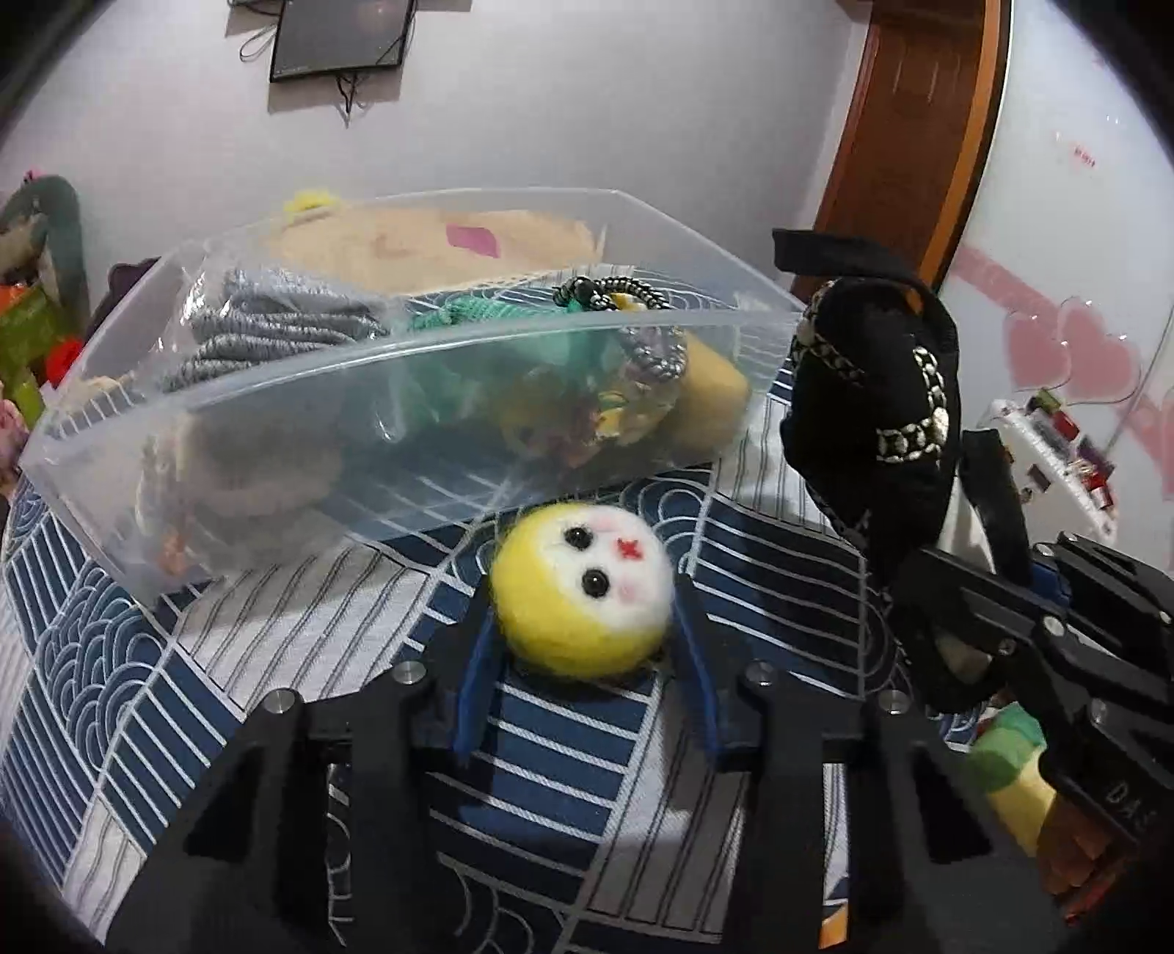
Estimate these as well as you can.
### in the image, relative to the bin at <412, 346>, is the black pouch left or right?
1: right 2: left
1

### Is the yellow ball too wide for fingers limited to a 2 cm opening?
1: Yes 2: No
1

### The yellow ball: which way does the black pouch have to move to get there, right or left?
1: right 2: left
2

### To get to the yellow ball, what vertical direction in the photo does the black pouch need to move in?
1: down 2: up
1

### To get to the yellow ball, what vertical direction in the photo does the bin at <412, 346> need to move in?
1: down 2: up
1

